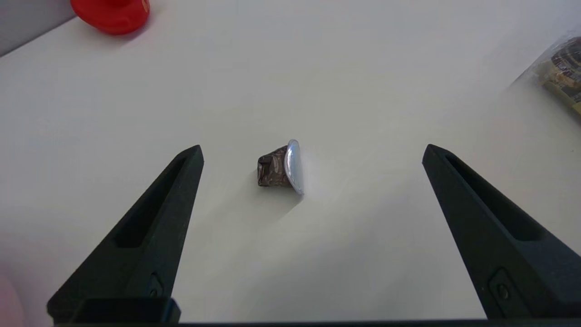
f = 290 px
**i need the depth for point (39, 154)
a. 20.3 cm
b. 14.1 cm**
a

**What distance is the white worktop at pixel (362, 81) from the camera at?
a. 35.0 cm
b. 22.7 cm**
b

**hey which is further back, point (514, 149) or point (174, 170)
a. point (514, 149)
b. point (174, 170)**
a

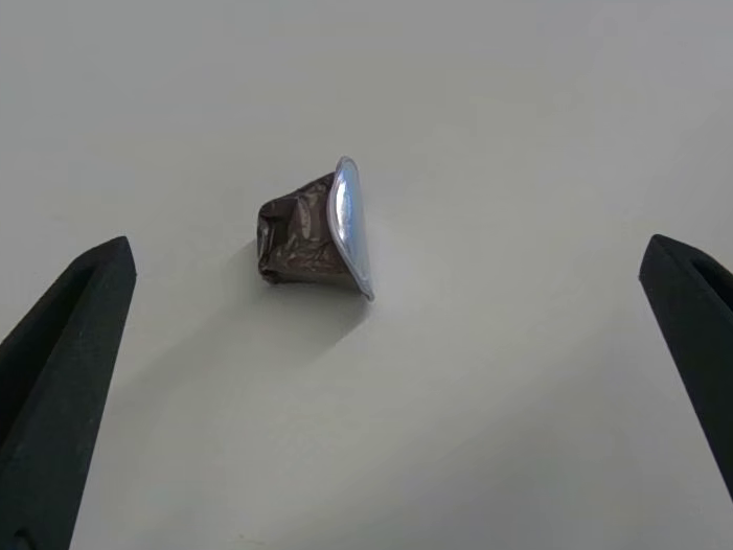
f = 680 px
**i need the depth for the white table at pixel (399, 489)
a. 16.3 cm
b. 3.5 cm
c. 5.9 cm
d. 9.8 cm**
a

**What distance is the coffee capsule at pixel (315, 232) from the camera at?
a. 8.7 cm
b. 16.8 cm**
b

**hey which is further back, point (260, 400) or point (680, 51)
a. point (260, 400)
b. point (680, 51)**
b

